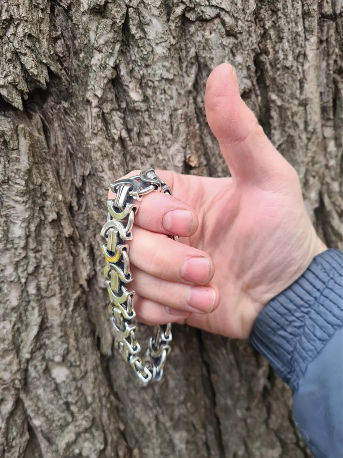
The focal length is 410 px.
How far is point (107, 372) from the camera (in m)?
0.255
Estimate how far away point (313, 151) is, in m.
0.254
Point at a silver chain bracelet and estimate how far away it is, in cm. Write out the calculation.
Location: (124, 274)
Edge pixels: (124, 179), (144, 382)
Size in the image = √((144 − 124)² + (382 − 179)²) = 204 px
Actual size ≈ 10.0 cm
Distance = focal length × actual size ÷ size in the image = 410 × 10.0 ÷ 204 = 20.1 cm
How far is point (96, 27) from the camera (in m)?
0.211
